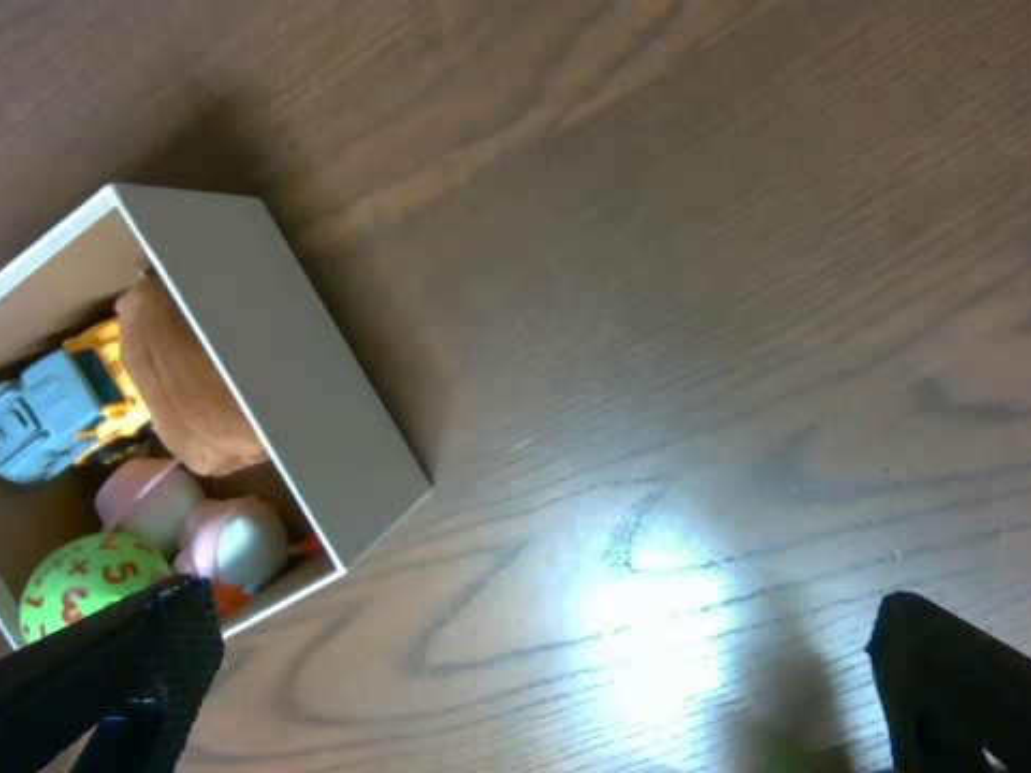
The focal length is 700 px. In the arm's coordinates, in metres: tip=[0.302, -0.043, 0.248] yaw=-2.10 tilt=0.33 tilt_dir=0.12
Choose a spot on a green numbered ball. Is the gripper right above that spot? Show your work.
Green numbered ball: at (104, 567)
Spot straight below the gripper: (650, 369)
Error right in the image ≈ -0.254 m
Error up in the image ≈ -0.095 m
Image right, in the arm's axes = (cos(yaw), sin(yaw)) = (cos(-2.10), sin(-2.10)) = (-0.505, -0.863)
Image up, in the arm's axes = (-sin(yaw), cos(yaw)) = (0.863, -0.505)
Move = error right * image right + error up * image up = -0.254 * (-0.505, -0.863) + (-0.095) * (0.863, -0.505) = (0.046, 0.267) m
Target = tip + move = (0.302, -0.043) + (0.046, 0.267) = (0.348, 0.224) m
Distance to move = sqrt(0.046^2 + 0.267^2) = 0.271 m
Lined up (within 0.02 m)? 0.271 >= 0.02, so no
